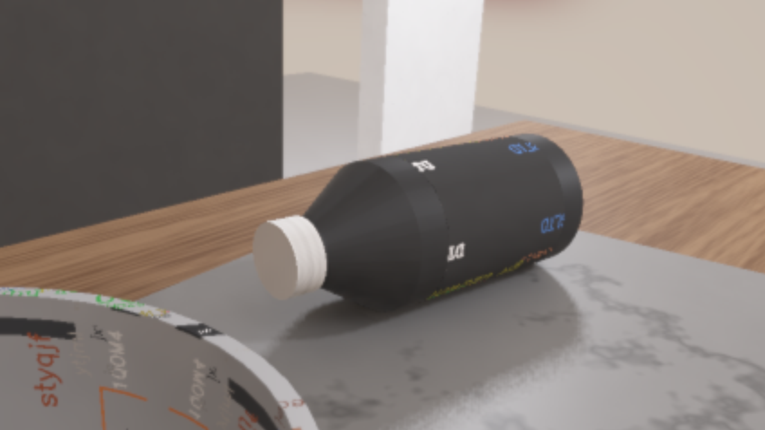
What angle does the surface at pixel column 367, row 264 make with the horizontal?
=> 87 degrees
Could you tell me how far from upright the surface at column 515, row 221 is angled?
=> 11 degrees
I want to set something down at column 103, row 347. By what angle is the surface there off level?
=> 84 degrees
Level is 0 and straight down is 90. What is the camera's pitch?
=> 18 degrees
